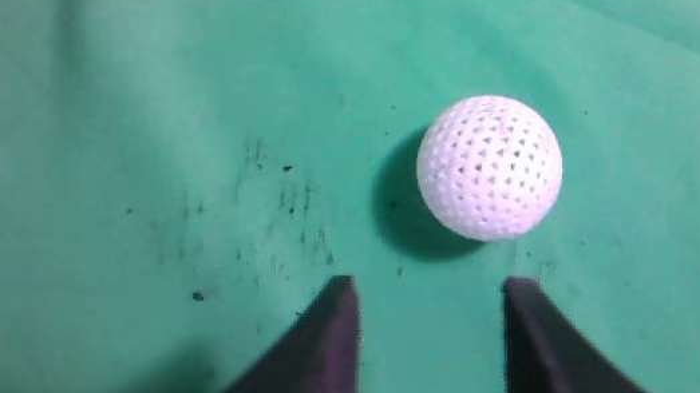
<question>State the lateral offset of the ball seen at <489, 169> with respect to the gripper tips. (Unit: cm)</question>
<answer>Right 1.8 centimetres</answer>
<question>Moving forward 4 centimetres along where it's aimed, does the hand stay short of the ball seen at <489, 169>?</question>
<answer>Yes</answer>
